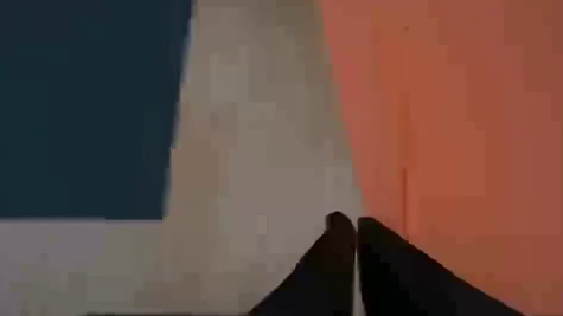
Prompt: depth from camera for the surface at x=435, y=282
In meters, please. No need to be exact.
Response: The camera is 0.06 m from the surface at x=435, y=282.

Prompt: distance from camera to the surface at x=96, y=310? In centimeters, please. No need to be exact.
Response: Around 14 cm.

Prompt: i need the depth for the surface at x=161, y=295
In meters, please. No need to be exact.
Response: Its depth is about 0.14 m.

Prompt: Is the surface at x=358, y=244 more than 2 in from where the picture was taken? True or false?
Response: True.

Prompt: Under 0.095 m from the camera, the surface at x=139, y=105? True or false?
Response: False.

